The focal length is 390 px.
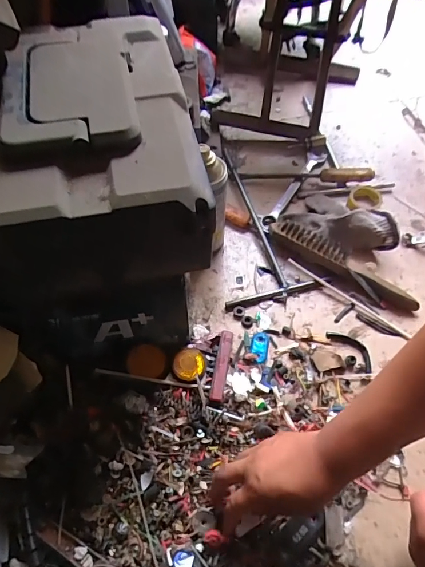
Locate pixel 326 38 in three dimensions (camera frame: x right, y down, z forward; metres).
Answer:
(0.215, -0.458, 0.773)

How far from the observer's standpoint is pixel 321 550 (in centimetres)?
40.5

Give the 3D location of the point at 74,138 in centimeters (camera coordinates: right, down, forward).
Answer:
(-11.6, -12.0, 33.9)

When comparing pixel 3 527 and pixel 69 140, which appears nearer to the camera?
pixel 69 140

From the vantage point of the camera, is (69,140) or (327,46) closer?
(69,140)

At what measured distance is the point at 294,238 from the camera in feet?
2.054

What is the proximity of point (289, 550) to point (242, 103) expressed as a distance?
33.16 inches

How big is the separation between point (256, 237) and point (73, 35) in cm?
37.1

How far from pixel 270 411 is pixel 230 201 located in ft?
1.232

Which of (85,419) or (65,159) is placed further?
(85,419)

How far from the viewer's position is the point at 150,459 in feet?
1.484

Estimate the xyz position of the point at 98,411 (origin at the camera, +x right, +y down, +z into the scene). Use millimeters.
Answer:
(-147, 166, 488)

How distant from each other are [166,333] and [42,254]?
0.209m

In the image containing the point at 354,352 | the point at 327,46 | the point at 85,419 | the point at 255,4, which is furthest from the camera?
the point at 255,4

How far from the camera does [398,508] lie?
17.22 inches

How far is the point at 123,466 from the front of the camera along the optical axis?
0.445 m

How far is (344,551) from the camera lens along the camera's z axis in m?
0.409

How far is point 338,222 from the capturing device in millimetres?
632

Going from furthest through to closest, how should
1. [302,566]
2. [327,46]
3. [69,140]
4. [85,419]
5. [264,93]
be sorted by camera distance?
[264,93] → [327,46] → [85,419] → [302,566] → [69,140]

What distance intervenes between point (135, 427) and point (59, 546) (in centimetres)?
14.5

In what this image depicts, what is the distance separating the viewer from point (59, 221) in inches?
12.66

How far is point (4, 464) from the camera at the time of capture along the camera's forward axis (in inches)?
15.90

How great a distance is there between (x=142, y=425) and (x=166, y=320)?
13.6cm
